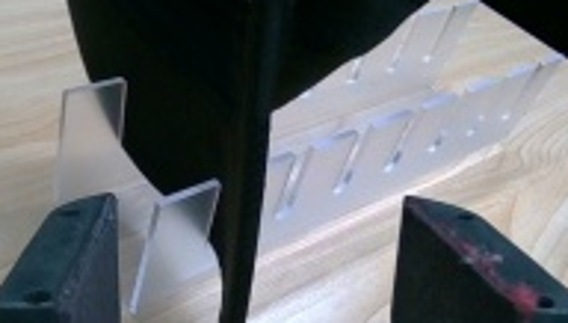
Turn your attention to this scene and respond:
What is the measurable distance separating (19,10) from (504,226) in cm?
31.8

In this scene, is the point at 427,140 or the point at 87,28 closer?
the point at 87,28

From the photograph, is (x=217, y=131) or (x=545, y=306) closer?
(x=545, y=306)

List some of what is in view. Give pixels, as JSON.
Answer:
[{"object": "clear rack", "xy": [397, 122]}]

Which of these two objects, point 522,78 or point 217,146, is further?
point 522,78

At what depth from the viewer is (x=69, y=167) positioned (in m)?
0.27

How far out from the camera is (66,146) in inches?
10.16

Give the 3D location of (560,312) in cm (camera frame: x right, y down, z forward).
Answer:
(3.0, 1.7, 7.4)

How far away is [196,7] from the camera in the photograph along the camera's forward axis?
221 millimetres

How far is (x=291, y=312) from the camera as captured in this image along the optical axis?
11.14 inches

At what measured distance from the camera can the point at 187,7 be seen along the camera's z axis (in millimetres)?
222

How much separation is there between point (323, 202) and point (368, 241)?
0.04 metres

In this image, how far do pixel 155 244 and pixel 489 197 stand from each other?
235 millimetres

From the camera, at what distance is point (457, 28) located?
43.5 centimetres

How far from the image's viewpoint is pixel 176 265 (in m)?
0.25

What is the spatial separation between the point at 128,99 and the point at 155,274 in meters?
0.07

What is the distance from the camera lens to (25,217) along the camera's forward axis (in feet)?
0.90

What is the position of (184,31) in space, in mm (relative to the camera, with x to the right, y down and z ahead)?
(-35, -45, 224)
